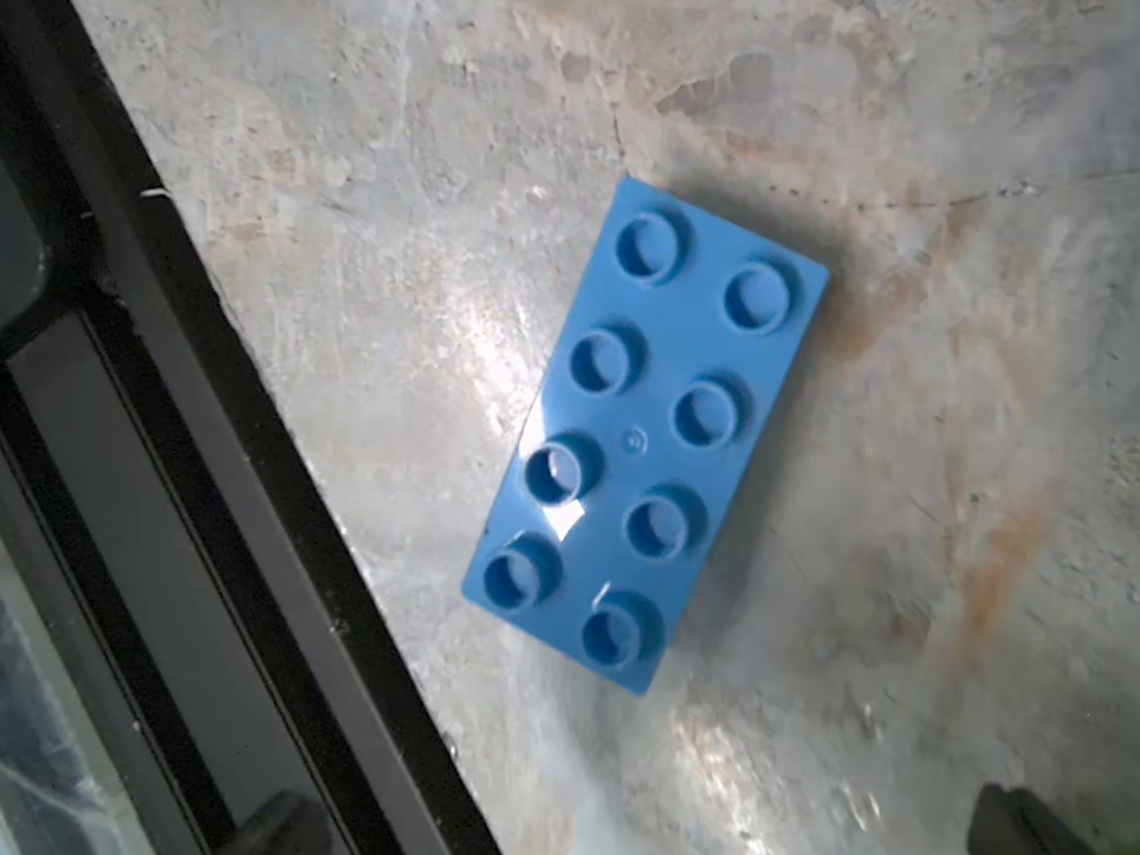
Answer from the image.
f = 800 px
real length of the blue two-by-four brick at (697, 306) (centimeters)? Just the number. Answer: 6.3
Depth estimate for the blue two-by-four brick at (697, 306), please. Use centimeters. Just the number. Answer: 11.2
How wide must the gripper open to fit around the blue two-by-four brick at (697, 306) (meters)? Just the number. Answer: 0.031
